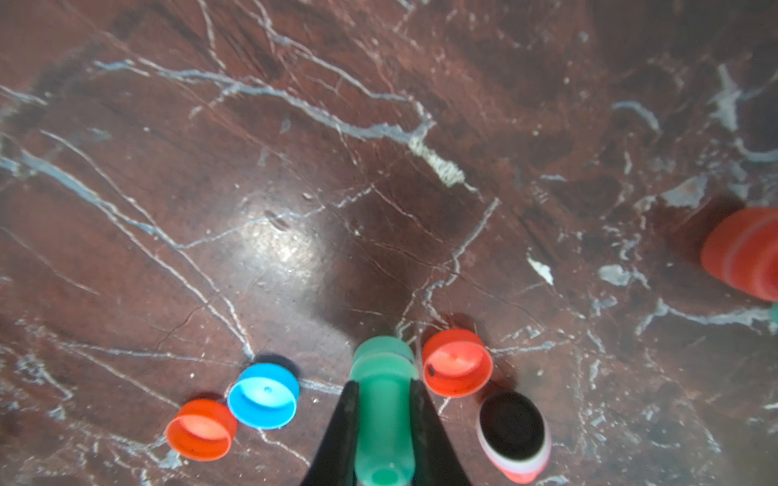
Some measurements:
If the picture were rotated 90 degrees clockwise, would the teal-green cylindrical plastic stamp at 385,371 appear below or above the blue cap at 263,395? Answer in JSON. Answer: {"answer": "below"}
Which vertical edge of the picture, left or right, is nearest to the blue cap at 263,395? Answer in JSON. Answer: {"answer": "left"}
